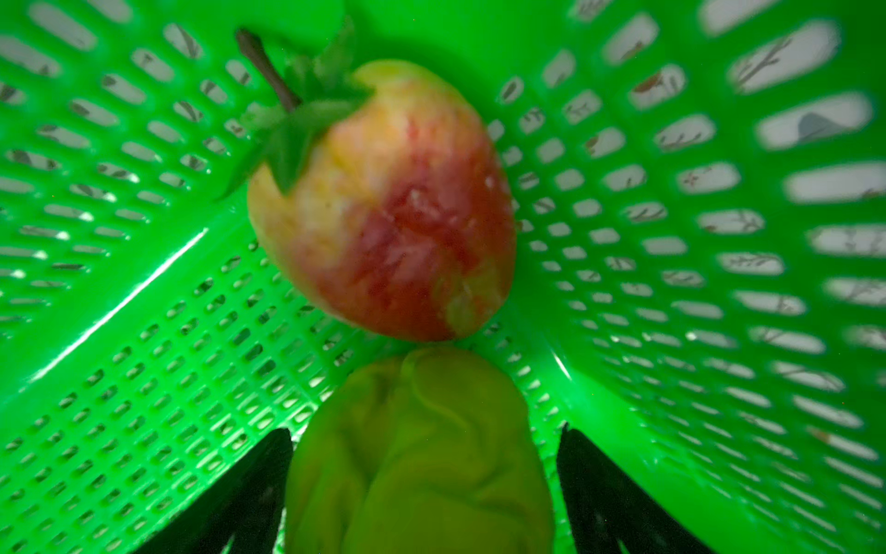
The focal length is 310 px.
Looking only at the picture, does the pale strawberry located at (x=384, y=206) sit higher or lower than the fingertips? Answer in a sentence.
The pale strawberry located at (x=384, y=206) is higher in the picture.
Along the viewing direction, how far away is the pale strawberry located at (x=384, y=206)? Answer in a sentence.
The pale strawberry located at (x=384, y=206) has a depth from the camera of 0.058m.
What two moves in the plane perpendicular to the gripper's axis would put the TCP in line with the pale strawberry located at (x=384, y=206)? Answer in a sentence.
Aiming the tool tip at the pale strawberry located at (x=384, y=206) without moving forward requires 0.007m left and 0.071m up.
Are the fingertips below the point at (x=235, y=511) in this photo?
No.
